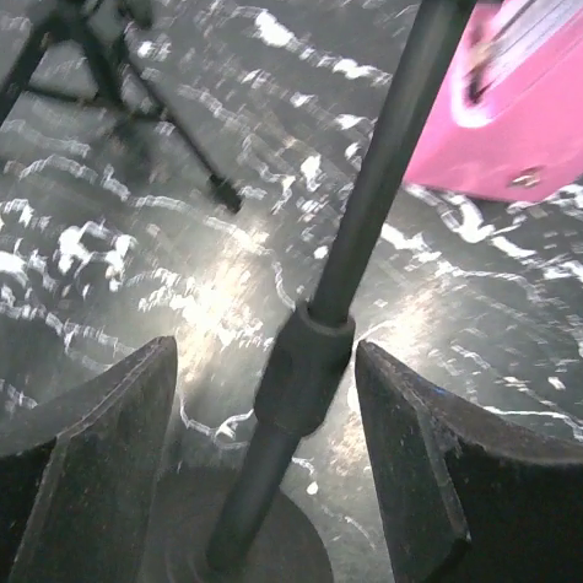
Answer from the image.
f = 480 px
1. Am I closer to the round-base stand seen at (190, 490) or to the black pole seen at (311, 355)?
black pole
2. The tripod seen at (63, 17) — left of the gripper or not?
yes
3. If the hand keeps moving straight where it points, how far until the fingertips are level with the tripod seen at (63, 17)? (Unit: cm)
13.4
